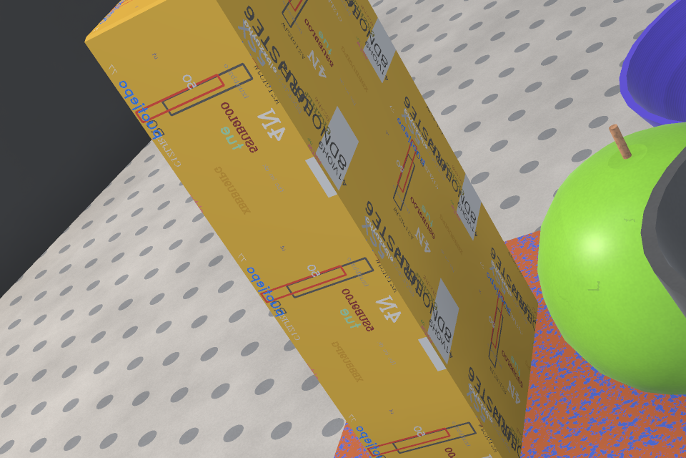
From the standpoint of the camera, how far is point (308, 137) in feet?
0.97

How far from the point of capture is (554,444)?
35.0 centimetres

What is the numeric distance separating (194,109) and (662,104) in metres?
0.22

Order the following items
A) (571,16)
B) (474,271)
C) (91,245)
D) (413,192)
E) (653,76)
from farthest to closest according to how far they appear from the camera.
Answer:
(91,245) → (571,16) → (653,76) → (474,271) → (413,192)

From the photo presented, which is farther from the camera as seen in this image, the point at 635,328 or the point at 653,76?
the point at 653,76

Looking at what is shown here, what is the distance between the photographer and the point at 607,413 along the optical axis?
350 millimetres

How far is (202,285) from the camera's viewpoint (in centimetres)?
59.3

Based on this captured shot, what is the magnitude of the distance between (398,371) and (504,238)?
0.508 ft

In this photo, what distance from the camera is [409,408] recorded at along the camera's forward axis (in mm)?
337

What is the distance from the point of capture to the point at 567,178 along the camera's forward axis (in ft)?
1.10

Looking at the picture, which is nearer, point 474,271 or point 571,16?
point 474,271

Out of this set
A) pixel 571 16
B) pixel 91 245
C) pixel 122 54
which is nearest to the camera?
pixel 122 54

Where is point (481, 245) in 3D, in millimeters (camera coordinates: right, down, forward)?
(47, 5, 384)

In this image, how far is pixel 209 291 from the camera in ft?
1.91

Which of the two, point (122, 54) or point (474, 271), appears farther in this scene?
point (474, 271)

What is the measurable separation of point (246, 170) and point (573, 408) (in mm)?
135

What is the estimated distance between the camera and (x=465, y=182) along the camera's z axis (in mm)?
389

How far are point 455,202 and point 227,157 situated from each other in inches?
3.98

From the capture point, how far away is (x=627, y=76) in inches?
17.53

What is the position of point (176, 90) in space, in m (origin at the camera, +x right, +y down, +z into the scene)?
(-0.043, -0.036, 0.292)

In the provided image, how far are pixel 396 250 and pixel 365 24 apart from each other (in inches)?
3.09

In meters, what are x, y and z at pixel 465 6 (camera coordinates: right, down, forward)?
(0.080, -0.145, 0.742)

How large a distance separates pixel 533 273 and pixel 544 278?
0.11m
